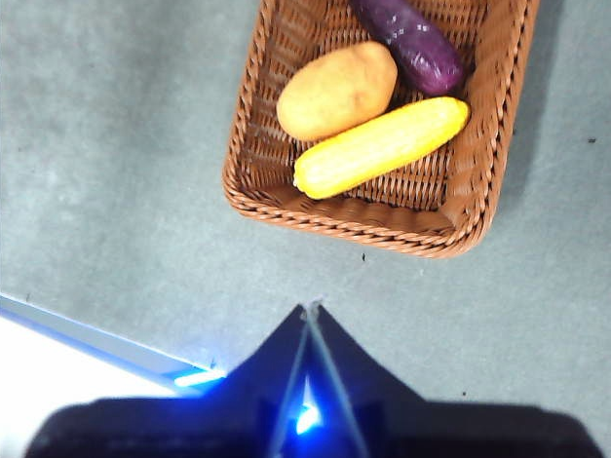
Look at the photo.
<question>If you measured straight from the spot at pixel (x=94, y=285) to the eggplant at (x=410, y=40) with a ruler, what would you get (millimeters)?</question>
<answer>About 361 millimeters apart.</answer>
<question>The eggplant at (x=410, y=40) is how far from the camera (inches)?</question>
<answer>Maybe 12.1 inches.</answer>
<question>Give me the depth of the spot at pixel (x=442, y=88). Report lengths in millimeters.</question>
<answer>Looks like 309 millimeters.</answer>
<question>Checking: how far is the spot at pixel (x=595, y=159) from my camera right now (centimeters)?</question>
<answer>Roughly 31.3 centimeters from the viewpoint.</answer>
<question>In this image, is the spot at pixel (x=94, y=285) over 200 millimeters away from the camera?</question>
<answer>Yes</answer>
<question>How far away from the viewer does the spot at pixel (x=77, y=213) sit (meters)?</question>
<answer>Close to 0.449 meters.</answer>
